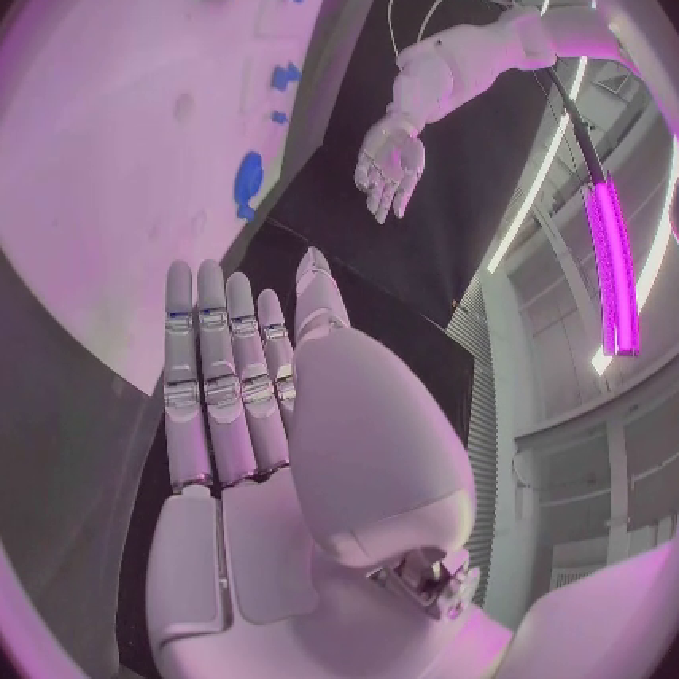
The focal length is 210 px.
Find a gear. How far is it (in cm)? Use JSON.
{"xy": [250, 182], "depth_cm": 24.7}
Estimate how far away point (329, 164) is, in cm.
74.3
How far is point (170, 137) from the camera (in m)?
0.103
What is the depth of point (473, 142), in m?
0.684
